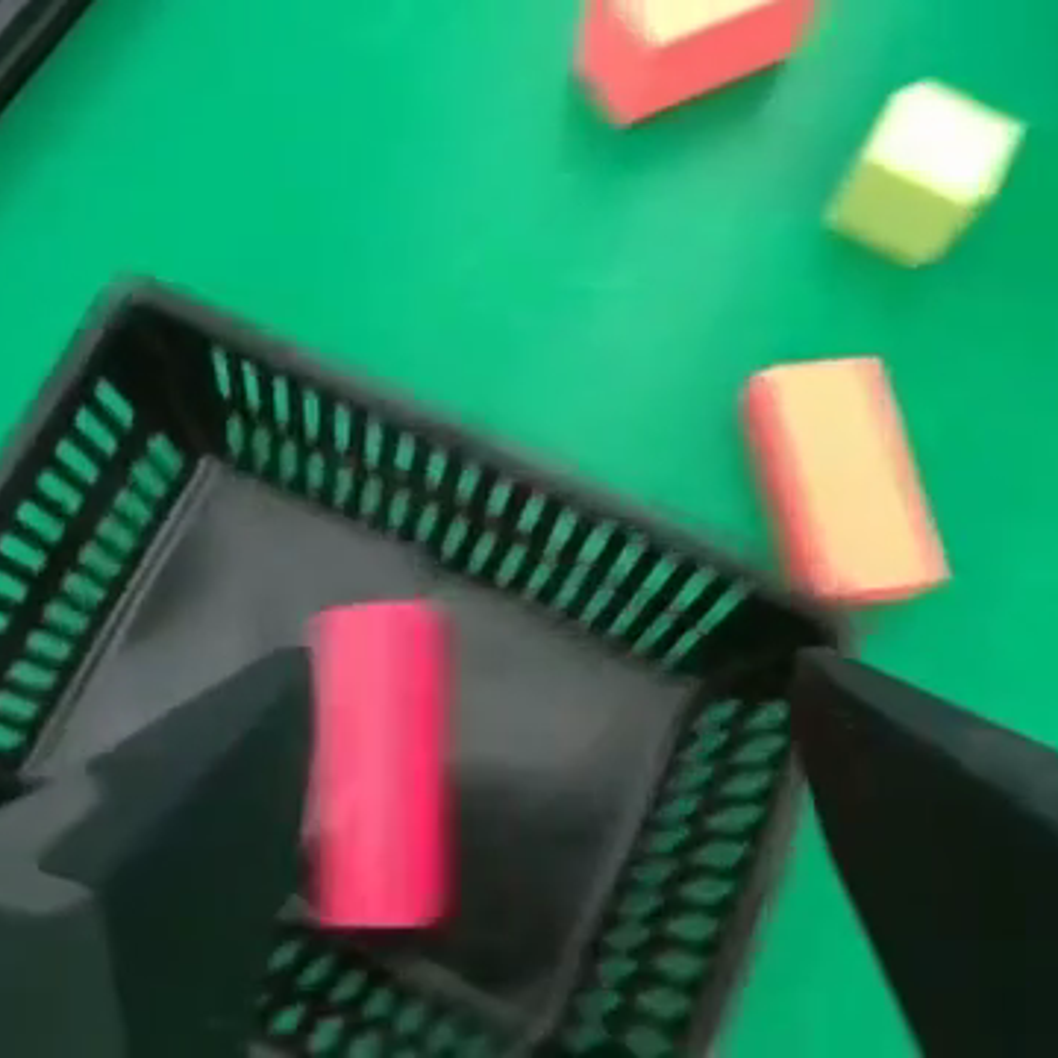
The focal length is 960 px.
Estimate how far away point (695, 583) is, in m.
0.222
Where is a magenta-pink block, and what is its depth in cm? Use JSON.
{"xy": [377, 756], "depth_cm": 19.4}
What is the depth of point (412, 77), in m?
0.280
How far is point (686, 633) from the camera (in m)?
0.204
